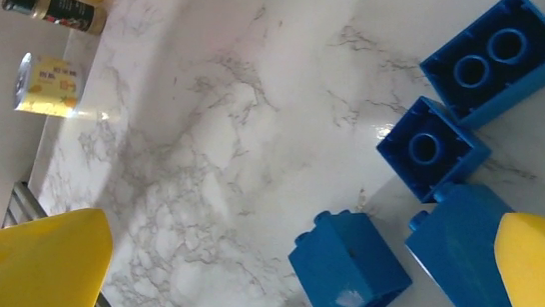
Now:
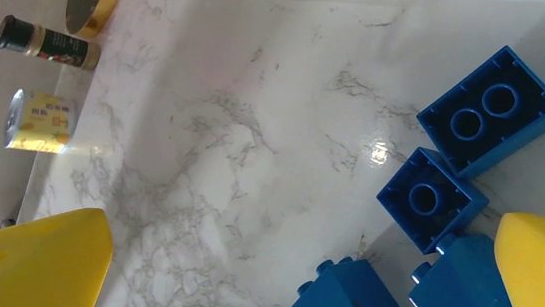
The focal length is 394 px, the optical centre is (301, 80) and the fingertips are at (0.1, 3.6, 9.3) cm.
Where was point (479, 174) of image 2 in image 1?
[482, 125]
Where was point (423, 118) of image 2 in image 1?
[427, 66]
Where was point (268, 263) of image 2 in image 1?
[267, 218]
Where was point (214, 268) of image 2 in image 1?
[215, 224]
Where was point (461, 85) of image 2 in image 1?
[467, 31]
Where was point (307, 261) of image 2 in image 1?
[306, 215]
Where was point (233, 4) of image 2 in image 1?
out of view
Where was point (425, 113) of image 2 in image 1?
[429, 61]
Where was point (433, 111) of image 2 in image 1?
[437, 59]
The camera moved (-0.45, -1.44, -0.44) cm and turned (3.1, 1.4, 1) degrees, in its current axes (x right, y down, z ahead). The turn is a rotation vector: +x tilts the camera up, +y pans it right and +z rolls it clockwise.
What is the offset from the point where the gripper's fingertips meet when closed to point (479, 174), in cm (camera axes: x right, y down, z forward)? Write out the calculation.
Same point in image 1: (482, 125)
Lens distortion: small
With the camera's turn undone = (482, 125) rotated by (-3.1, -1.4, -1) degrees = (473, 143)
Shift in y = 143 - 174 = -31 px
Pixels from centre = 143 - 80 = 63 px
Depth = (focal length · move down - pixels from centre · move ahead) / shift = (394 · (-1.44) - 63 · (-0.44)) / (-31) = (-567.36 - (-27.72)) / (-31) = -539.64 / (-31) = 17.4 cm
Right of the camera = (x - centre x) · depth / focal length = (479 - 301) · 17.4 / 394 = 7.9 cm
Down from the camera = (y - centre y) · depth / focal length = (174 - 80) · 17.4 / 394 = 4.2 cm
From the fingertips = (right, down, depth) - fingertips = (7.9, 4.2, 17.4) - (0.1, 3.6, 9.3) = (7.8, 0.6, 8.1) cm
Between the fingers? no
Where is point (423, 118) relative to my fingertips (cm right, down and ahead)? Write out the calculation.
Same point in image 1: (427, 66)
Lens distortion: small
With the camera's turn undone = (427, 66) rotated by (-3.1, -1.4, -1) degrees = (416, 85)
Shift in y = 85 - 118 = -33 px
Pixels from centre = 85 - 80 = 5 px
Depth = (focal length · move down - pixels from centre · move ahead) / shift = (394 · (-1.44) - 5 · (-0.44)) / (-33) = (-567.36 - (-2.2)) / (-33) = -565.16 / (-33) = 17.1 cm
Right of the camera = (x - centre x) · depth / focal length = (423 - 301) · 17.1 / 394 = 5.3 cm
Down from the camera = (y - centre y) · depth / focal length = (118 - 80) · 17.1 / 394 = 1.6 cm
From the fingertips = (right, down, depth) - fingertips = (5.3, 1.6, 17.1) - (0.1, 3.6, 9.3) = (5.2, -2.0, 7.8) cm
Between the fingers? no
